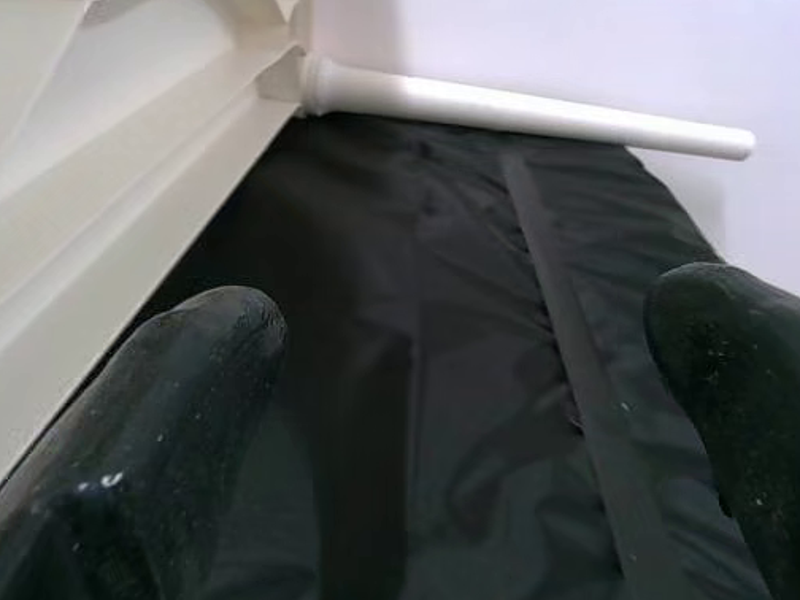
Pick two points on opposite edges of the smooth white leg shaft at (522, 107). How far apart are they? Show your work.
Physical span ≈ 36.2 cm
Endpoints: (305, 84), (750, 132)
Span in the image = sqrt((750 - 305)^2 + (132 - 84)^2) = 448 px
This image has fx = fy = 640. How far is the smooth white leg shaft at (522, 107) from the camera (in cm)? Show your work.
Distance = focal length * physical span / span in the image = 640 * 36.2 / 448 = 51.7 cm
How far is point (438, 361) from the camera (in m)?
0.275
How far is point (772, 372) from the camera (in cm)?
7.2
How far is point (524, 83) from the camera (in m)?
0.516
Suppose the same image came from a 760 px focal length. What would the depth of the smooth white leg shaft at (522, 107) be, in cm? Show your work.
Distance = focal length * physical span / span in the image = 760 * 36.2 / 448 = 61.4 cm
